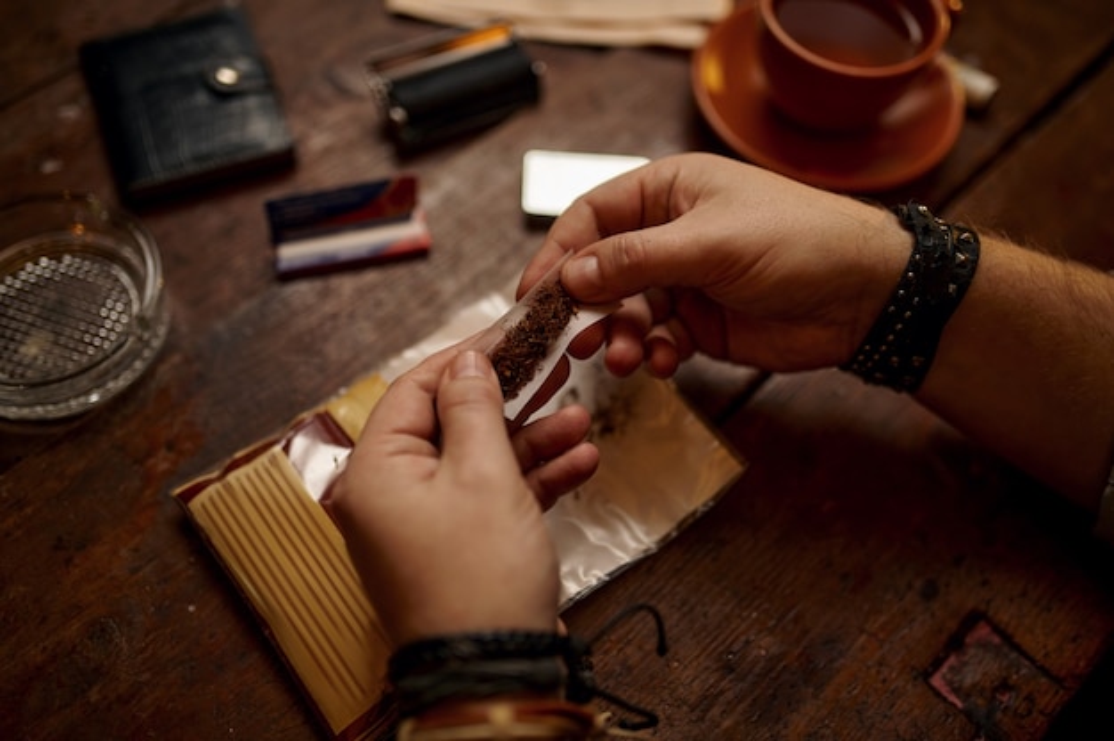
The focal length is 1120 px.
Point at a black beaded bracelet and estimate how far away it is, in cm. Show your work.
Position in the image: (919, 301)
Endpoints: (883, 385), (951, 225)
Span in pixels = sqrt((951 - 883)**2 + (385 - 225)**2) = 174 px
Physical span ~ 7.1 cm
Depth = focal length * physical span / span in pixels = 1120 * 7.1 / 174 = 45.7 cm
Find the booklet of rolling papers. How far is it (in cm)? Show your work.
Position in the image: (347, 227)
Endpoints: (271, 239), (422, 216)
Span in pixels = sqrt((422 - 271)**2 + (239 - 216)**2) = 153 px
Physical span ~ 7.1 cm
Depth = focal length * physical span / span in pixels = 1120 * 7.1 / 153 = 52.0 cm
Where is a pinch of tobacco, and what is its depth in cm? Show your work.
Position in the image: (532, 339)
Endpoints: (502, 390), (563, 289)
Span in pixels = sqrt((563 - 502)**2 + (390 - 289)**2) = 118 px
Physical span ~ 4.6 cm
Depth = focal length * physical span / span in pixels = 1120 * 4.6 / 118 = 43.7 cm
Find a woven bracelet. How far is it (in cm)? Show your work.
Position in the image: (506, 668)
Endpoints: (388, 672), (662, 654)
Span in pixels = sqrt((662 - 388)**2 + (672 - 654)**2) = 275 px
Physical span ~ 8.6 cm
Depth = focal length * physical span / span in pixels = 1120 * 8.6 / 275 = 35.0 cm
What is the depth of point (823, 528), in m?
0.459
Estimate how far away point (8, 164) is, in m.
0.532
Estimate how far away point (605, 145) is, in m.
0.556
